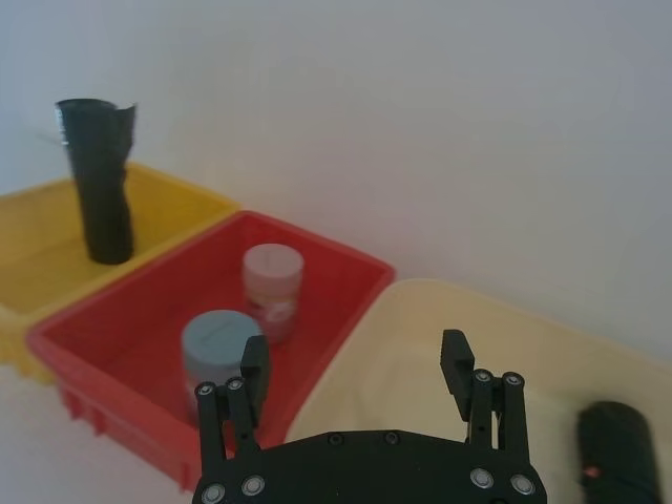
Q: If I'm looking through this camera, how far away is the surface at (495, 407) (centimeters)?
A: Roughly 14.3 cm
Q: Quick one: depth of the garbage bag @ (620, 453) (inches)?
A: Roughly 12.2 in
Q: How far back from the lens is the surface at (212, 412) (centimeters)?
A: Roughly 13.8 cm
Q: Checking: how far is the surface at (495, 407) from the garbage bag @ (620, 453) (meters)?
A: Roughly 0.249 m
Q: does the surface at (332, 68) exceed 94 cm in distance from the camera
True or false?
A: False
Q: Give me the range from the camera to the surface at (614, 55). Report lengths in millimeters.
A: Roughly 294 mm
